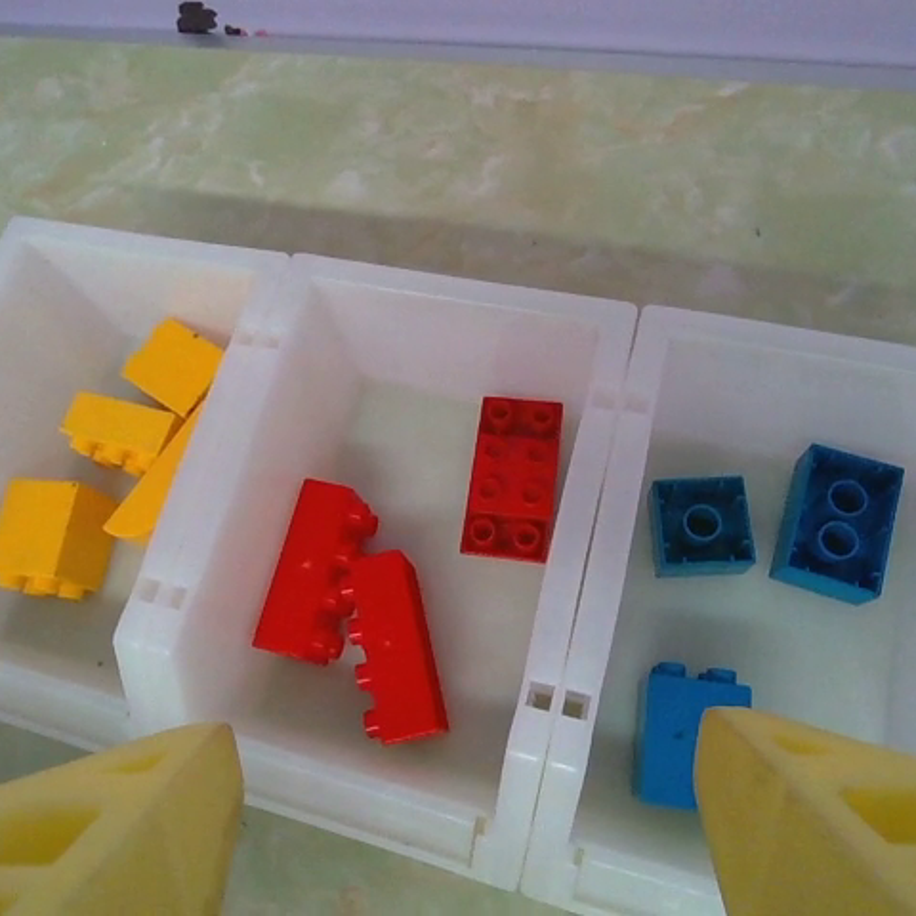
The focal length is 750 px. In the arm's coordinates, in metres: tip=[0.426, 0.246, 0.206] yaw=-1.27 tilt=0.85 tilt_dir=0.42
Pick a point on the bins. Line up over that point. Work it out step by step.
Bins: pixel (600, 382)
Spot straight below the gripper: (527, 762)
Gap right in the picture ≈ 0.029 m
Gap up in the picture ≈ 0.108 m
Picture right, in the arm's axes = (cos(yaw), sin(yaw)) = (cos(-1.27), sin(-1.27)) = (0.296, -0.955)
Picture up, in the arm's axes = (-sin(yaw), cos(yaw)) = (0.955, 0.296)
Move = gap right * picture right + gap up * picture up = 0.029 * (0.296, -0.955) + 0.108 * (0.955, 0.296) = (0.112, 0.004) m
Target = tip + move = (0.426, 0.246) + (0.112, 0.004) = (0.538, 0.250) m
Distance to move = sqrt(0.112^2 + 0.004^2) = 0.112 m
Lined up to begin with (within 0.02 m)? 0.112 >= 0.02, so no
